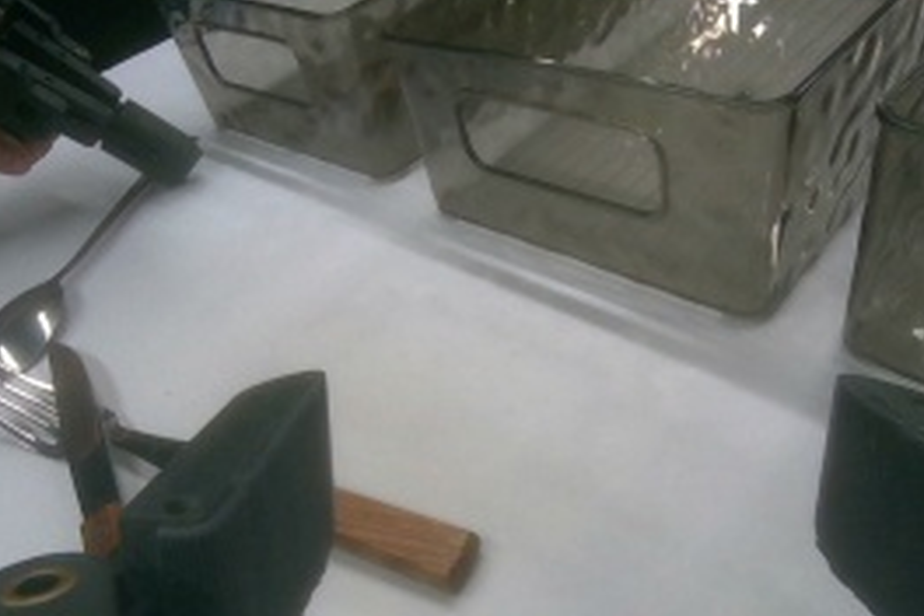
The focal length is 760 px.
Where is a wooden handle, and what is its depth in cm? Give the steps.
Position in the image: (397, 537)
Edges: (392, 568), (411, 511)
Size in the image = √((411 - 392)² + (568 - 511)²) = 60 px
Real size ≈ 1.5 cm
Depth = focal length · real size / size in the image = 760 · 1.5 / 60 = 19.0 cm
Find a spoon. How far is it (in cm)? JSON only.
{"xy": [19, 330], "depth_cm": 31.6}
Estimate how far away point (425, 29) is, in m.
0.28
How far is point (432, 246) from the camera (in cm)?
30.7
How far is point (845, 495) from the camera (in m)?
0.09
